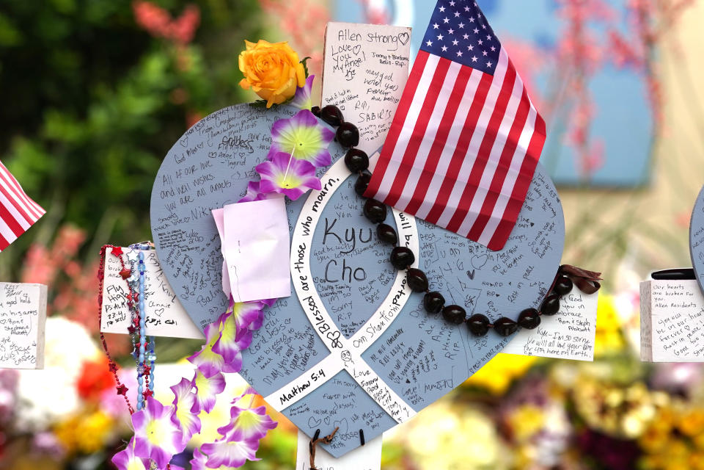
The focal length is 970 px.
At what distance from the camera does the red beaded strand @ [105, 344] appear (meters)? The camera is separated from the red beaded strand @ [105, 344] by 1.053 m.
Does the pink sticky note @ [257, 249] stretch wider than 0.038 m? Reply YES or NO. YES
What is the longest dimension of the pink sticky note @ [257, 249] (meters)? Measured along its longest side, the pink sticky note @ [257, 249] is about 0.106 m.
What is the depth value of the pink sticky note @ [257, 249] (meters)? The pink sticky note @ [257, 249] is at a depth of 1.035 m.
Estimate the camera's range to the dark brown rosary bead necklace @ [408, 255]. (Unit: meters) Measured from the camera, the dark brown rosary bead necklace @ [408, 255] is 1.048 m away.
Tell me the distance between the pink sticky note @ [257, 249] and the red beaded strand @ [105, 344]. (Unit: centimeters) The straight-line distance between the pink sticky note @ [257, 249] and the red beaded strand @ [105, 344] is 19.8 cm.
